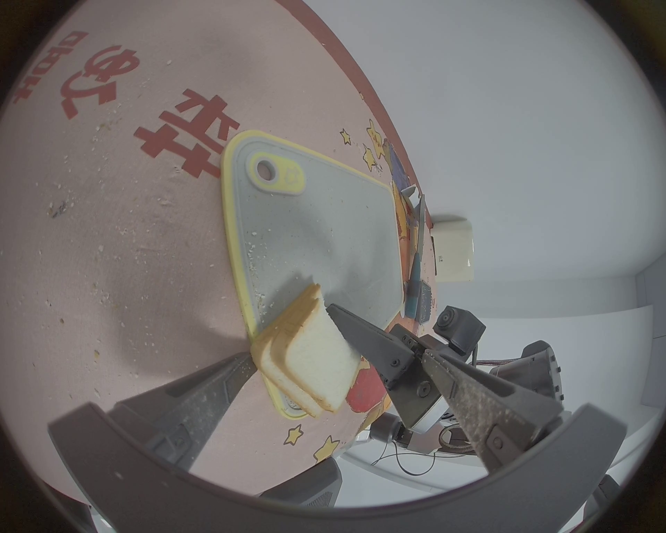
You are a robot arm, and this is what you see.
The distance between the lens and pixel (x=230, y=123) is 8 centimetres.
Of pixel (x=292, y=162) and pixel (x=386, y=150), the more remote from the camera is pixel (x=386, y=150).
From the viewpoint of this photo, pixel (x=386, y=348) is 12 centimetres away.
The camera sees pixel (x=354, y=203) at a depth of 18 centimetres.
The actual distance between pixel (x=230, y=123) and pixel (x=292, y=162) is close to 5 centimetres.
